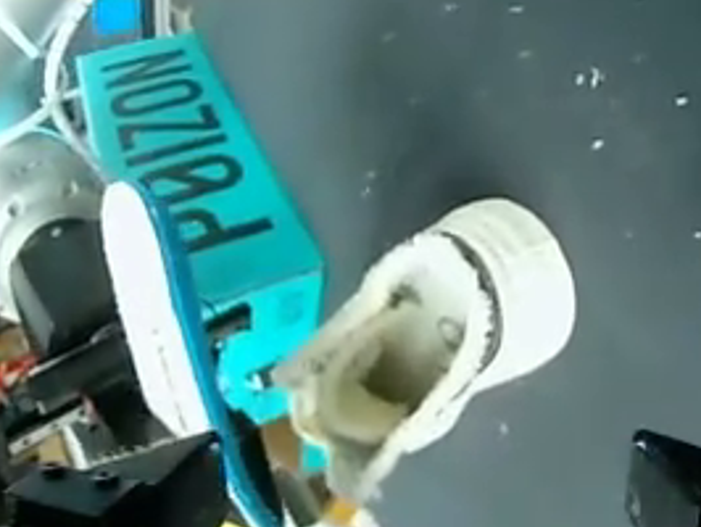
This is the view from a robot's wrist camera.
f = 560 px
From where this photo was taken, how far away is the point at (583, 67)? ~17.7 cm
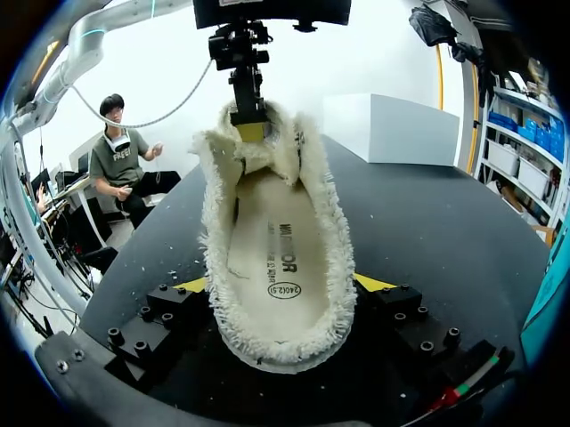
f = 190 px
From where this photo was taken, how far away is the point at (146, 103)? ~112.7 cm
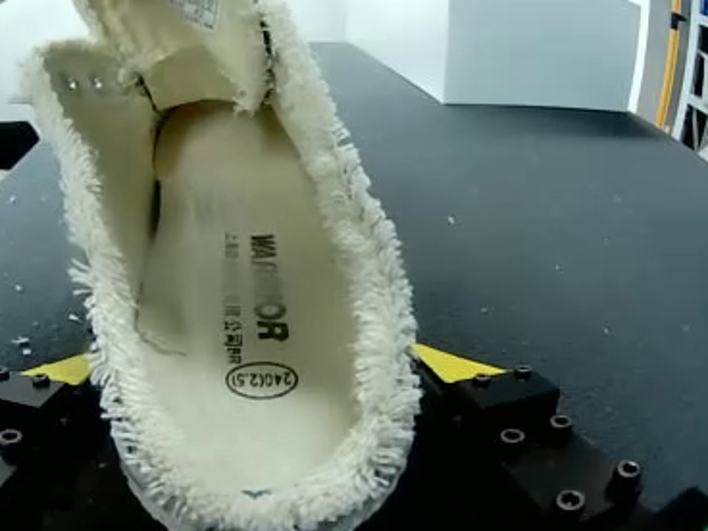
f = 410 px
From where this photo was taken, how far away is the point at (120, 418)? ~6.3 cm
